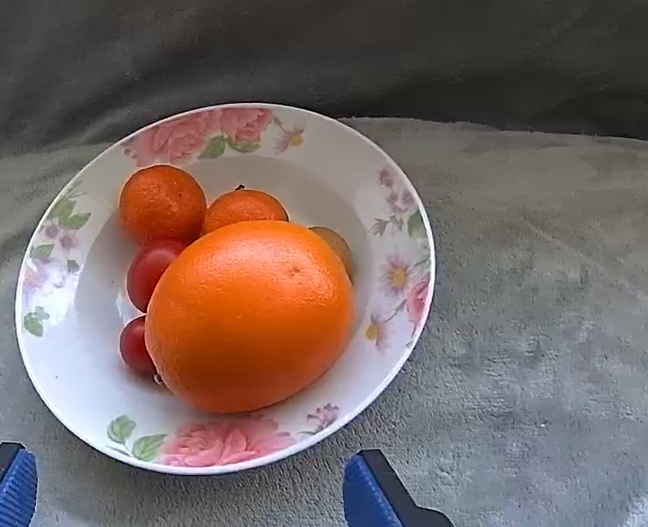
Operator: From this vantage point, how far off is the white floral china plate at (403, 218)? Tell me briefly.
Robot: Depth: 226 millimeters.
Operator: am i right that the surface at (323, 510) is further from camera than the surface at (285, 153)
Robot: No.
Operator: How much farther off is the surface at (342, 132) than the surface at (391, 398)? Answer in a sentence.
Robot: It's 40 millimeters farther away.
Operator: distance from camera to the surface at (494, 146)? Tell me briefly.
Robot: Looks like 282 millimeters.
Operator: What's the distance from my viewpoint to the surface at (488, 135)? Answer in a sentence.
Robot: I'd say 289 millimeters.
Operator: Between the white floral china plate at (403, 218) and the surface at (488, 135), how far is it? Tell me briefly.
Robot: Roughly 102 millimeters.
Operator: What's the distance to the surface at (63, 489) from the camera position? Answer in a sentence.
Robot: The surface at (63, 489) sits about 191 millimeters away.
